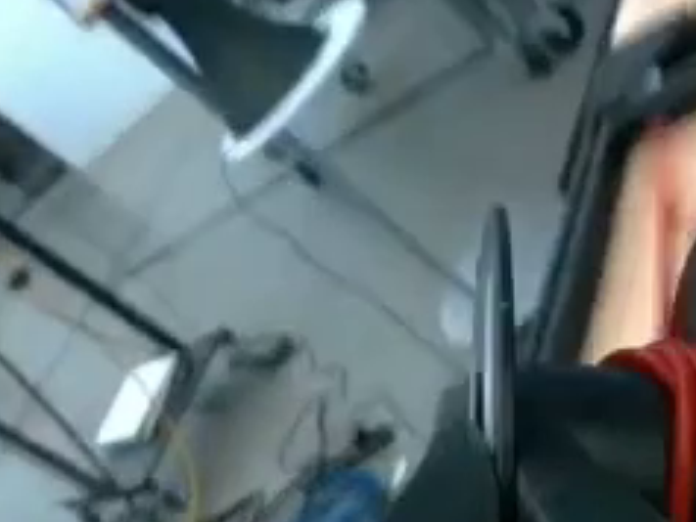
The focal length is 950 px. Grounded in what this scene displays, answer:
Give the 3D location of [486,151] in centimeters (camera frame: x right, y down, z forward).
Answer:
(37.2, -29.3, 254.2)

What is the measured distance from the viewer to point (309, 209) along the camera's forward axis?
3.368 meters

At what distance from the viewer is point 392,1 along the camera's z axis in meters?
4.197

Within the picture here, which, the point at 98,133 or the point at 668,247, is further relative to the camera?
the point at 98,133

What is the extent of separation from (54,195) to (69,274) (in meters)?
3.052

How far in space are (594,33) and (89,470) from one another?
1.884 meters

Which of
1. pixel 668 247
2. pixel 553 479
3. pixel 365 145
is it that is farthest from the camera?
pixel 365 145

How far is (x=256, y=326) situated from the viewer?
3018 millimetres

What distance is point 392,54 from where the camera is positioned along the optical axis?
3710mm

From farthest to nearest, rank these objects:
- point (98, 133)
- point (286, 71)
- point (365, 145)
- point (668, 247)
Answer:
point (98, 133), point (365, 145), point (286, 71), point (668, 247)

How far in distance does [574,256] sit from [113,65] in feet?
17.757

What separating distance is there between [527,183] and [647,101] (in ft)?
5.763

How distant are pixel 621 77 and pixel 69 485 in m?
2.727

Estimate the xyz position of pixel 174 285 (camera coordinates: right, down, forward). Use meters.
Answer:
(-0.718, 0.108, 4.047)

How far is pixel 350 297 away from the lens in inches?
103.40

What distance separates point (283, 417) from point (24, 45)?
12.375 ft

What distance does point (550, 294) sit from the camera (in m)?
0.473

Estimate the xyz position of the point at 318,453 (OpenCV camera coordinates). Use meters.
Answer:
(-0.065, 0.445, 2.194)

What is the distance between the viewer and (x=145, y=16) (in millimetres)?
1750

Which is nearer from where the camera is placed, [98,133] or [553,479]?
[553,479]

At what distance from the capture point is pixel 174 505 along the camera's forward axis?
8.622ft

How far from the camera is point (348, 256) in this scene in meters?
2.811
